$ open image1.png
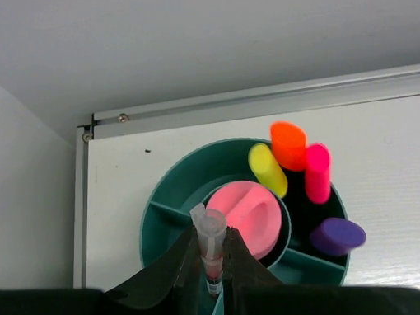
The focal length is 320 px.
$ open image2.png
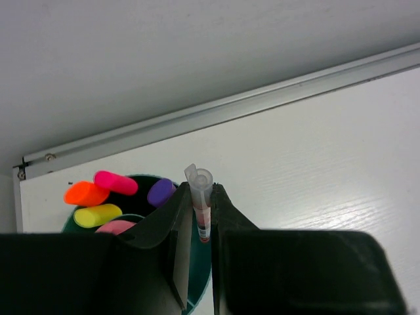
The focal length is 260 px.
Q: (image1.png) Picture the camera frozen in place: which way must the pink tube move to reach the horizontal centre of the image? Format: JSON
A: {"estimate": "left"}
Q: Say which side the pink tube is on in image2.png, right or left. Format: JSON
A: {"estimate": "left"}
